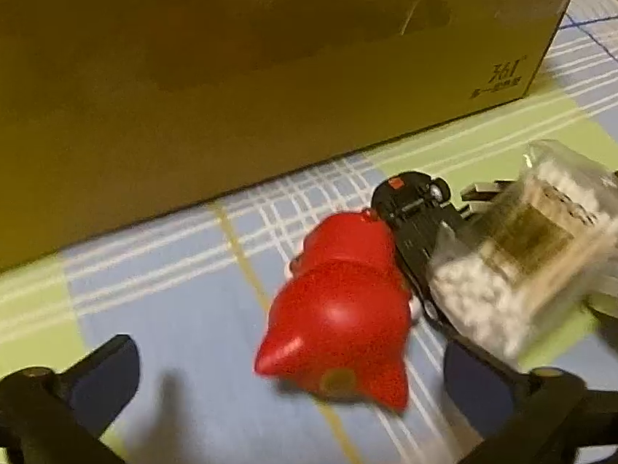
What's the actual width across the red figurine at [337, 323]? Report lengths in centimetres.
4.2 centimetres
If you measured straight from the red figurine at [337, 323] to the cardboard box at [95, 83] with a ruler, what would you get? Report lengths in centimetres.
10.3 centimetres
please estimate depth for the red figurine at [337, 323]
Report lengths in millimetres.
160 millimetres
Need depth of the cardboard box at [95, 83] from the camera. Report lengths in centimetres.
15.4 centimetres
